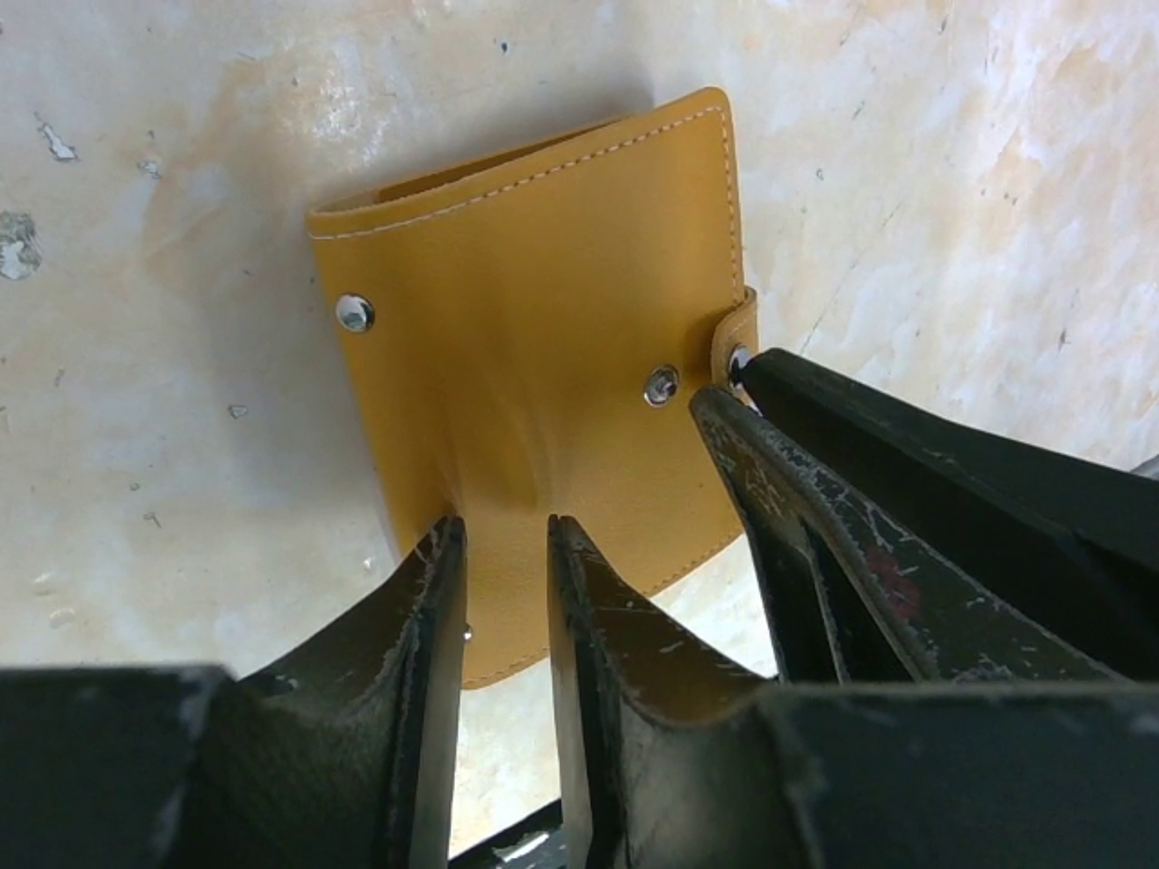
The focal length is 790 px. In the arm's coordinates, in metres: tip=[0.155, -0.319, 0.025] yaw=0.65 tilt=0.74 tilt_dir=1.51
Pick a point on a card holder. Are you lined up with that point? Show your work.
Card holder: pixel (540, 308)
Where the gripper would land if lowered straight down: (499, 531)
Gap right in the picture: about 0.006 m
Gap up in the picture: about 0.042 m
Picture right, in the arm's axes = (cos(yaw), sin(yaw)) = (cos(0.65), sin(0.65)) = (0.796, 0.605)
Picture up, in the arm's axes = (-sin(yaw), cos(yaw)) = (-0.605, 0.796)
Move = gap right * picture right + gap up * picture up = 0.006 * (0.796, 0.605) + 0.042 * (-0.605, 0.796) = (-0.021, 0.037) m
New position = tip + move = (0.155, -0.319) + (-0.021, 0.037) = (0.134, -0.282) m
Length of the move = sqrt((-0.021)^2 + 0.037^2) = 0.043 m
Lined up (within 0.02 m)? 0.043 >= 0.02, so no
